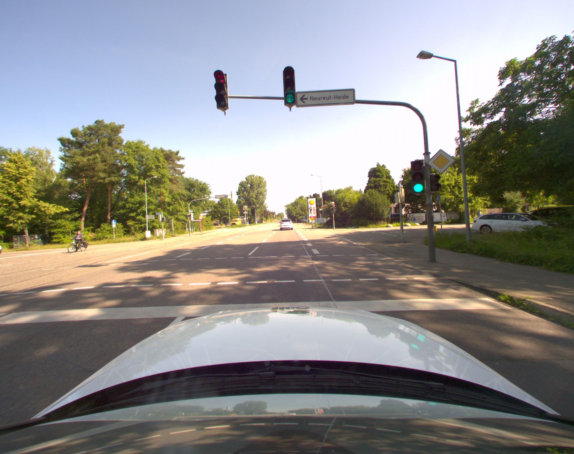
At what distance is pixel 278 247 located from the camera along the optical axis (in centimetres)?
1299

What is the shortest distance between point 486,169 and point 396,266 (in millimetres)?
19131

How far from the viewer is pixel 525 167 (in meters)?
11.7

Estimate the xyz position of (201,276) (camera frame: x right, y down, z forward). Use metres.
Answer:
(-2.47, 1.39, 6.83)

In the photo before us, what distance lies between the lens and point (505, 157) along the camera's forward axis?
1604 centimetres

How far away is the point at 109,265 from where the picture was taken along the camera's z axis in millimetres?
9738

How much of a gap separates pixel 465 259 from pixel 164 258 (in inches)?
468

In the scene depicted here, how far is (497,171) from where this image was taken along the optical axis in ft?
54.8

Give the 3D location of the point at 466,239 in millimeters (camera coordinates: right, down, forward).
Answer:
(7892, 533, 10299)

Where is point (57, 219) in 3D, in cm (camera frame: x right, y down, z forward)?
(-3161, -110, 3222)

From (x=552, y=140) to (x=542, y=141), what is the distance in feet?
5.44

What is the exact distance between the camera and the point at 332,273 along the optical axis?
6.76 m

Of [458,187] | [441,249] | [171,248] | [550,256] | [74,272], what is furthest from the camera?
[458,187]

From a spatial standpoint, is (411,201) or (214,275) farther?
(411,201)

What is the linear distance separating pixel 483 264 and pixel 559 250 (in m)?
1.75

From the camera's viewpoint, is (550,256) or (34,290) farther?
(550,256)

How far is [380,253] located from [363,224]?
2293cm

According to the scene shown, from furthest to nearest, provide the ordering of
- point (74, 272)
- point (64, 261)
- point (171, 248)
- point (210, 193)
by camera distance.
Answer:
point (210, 193), point (171, 248), point (64, 261), point (74, 272)

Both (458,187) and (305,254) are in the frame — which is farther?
(458,187)

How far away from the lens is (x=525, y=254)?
7.24m

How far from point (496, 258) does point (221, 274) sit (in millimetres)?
9362

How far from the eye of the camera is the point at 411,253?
32.9 feet

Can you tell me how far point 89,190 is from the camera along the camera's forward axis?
41.2 meters
